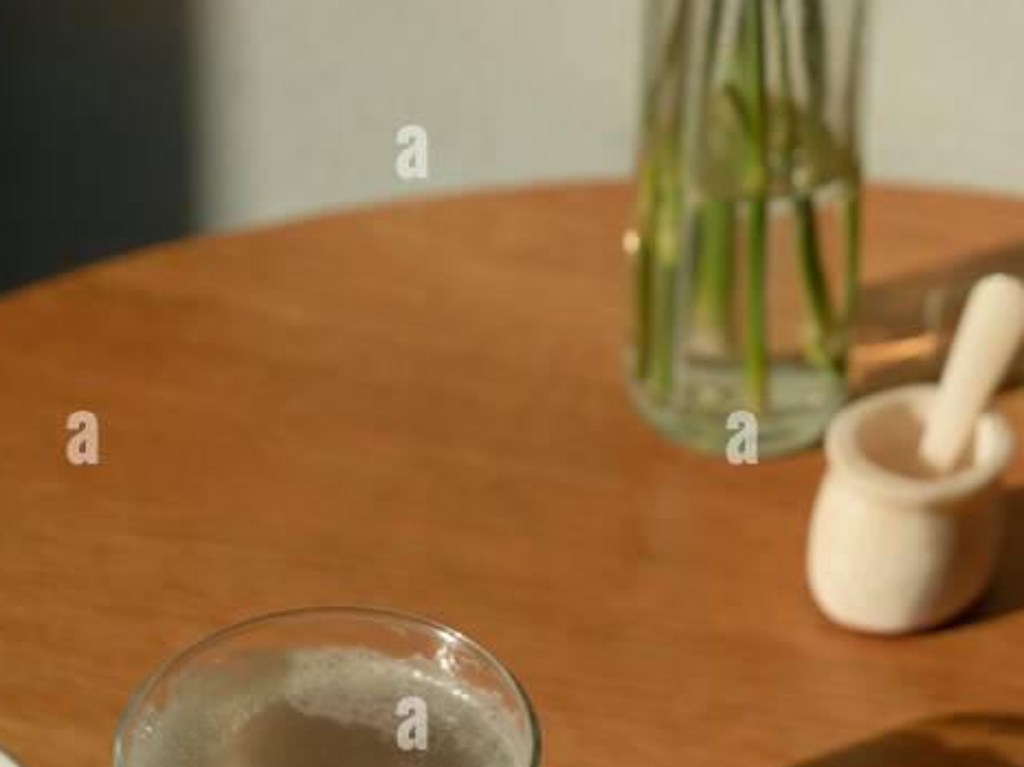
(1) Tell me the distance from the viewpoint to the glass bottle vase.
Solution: 103.8 centimetres
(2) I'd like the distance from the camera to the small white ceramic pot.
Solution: 98.8 centimetres
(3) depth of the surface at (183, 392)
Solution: 107.2 centimetres
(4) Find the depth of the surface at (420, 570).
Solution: 101.4 centimetres
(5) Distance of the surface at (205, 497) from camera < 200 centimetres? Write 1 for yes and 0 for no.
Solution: 1
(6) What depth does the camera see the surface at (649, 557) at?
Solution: 102.7 centimetres
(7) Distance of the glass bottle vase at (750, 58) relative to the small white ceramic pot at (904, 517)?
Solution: 11.6 centimetres
